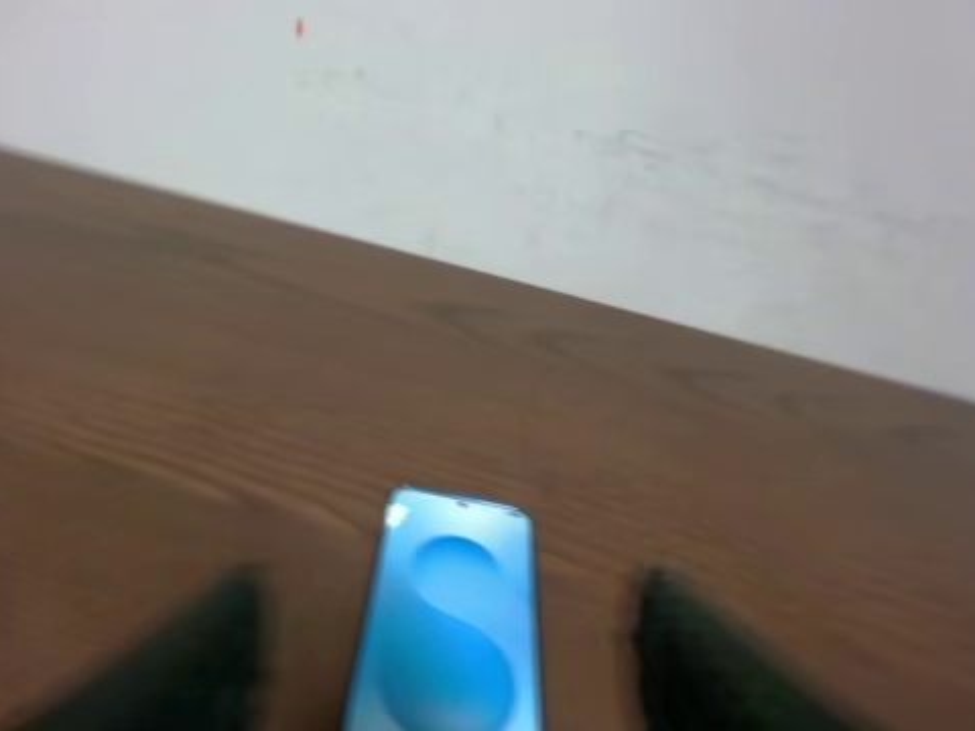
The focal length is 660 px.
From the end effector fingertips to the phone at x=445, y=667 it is 0.188 m.
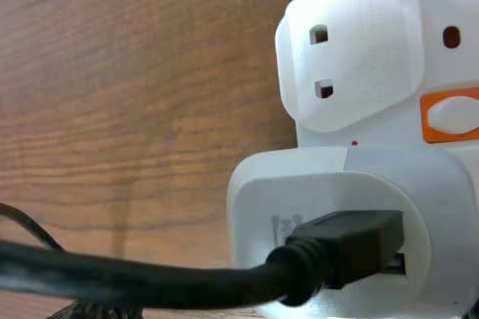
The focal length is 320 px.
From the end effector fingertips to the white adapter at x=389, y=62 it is 0.076 m.
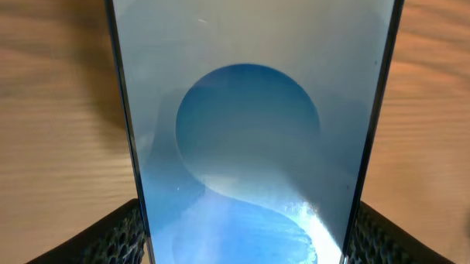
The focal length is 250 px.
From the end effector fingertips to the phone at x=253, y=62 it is 0.057 m.
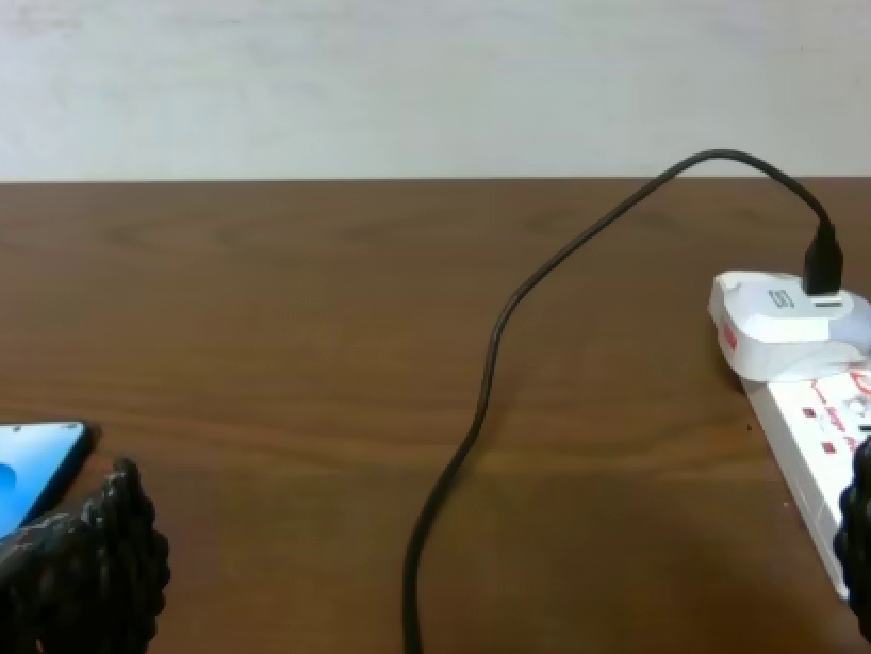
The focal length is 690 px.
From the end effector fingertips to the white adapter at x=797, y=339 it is 0.268 m.
